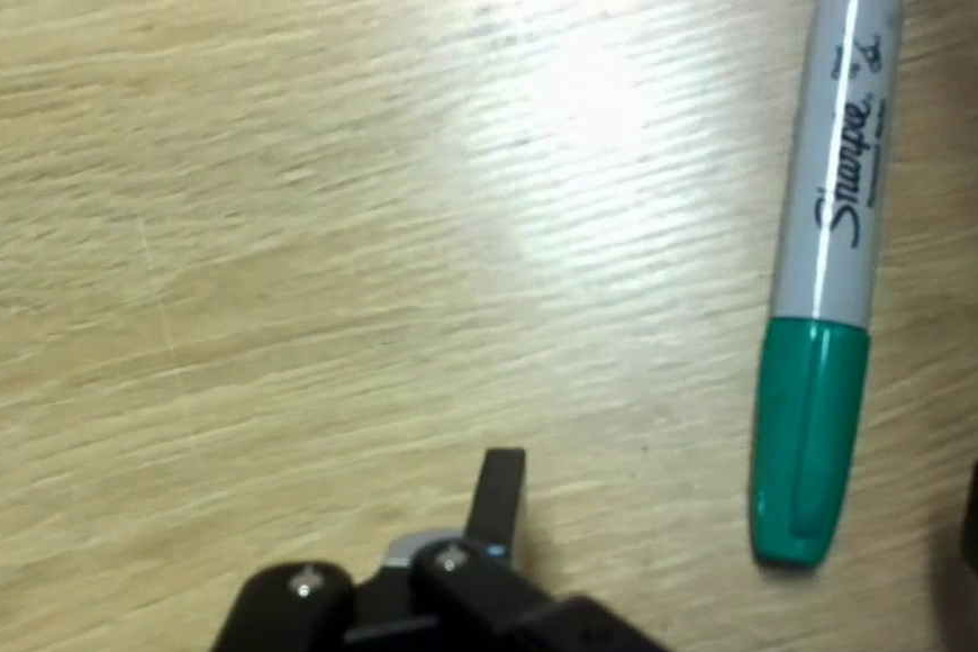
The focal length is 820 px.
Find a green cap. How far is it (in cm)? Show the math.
Pixel: (816, 350)
Opposite edges: (785, 565), (820, 320)
Apparent size = √((820 − 785)² + (565 − 320)²) = 247 px
Physical size ≈ 5.3 cm
Depth = focal length × physical size / apparent size = 820 × 5.3 / 247 = 17.6 cm
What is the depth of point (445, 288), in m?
0.194
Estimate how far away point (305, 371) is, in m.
0.195
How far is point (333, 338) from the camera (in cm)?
19.5
